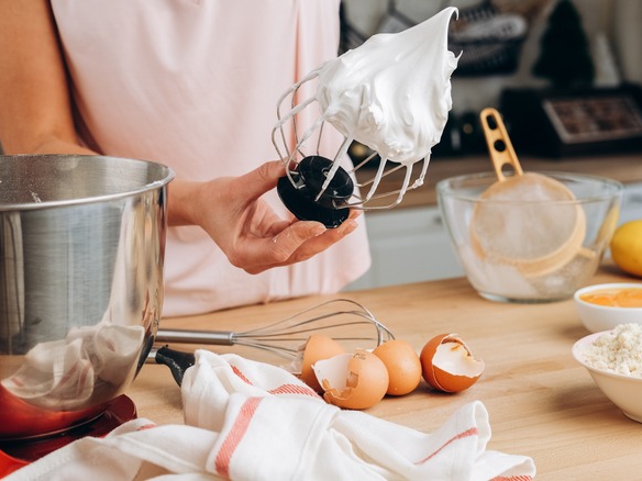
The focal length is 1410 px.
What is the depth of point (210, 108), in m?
1.57
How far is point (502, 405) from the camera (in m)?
1.20
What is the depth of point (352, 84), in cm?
114.0
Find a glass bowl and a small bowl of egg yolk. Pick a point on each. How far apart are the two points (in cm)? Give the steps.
Glass bowl: pixel (531, 233), depth ≈ 149.8 cm
Small bowl of egg yolk: pixel (624, 304), depth ≈ 140.5 cm
Gap in the image plane ≈ 10.9 cm
Depth gap = 149.8 - 140.5 = 9.3 cm
Total distance = √(gap in the image plane² + depth gap²) = √(10.9² + 9.3²) = 14.3 cm
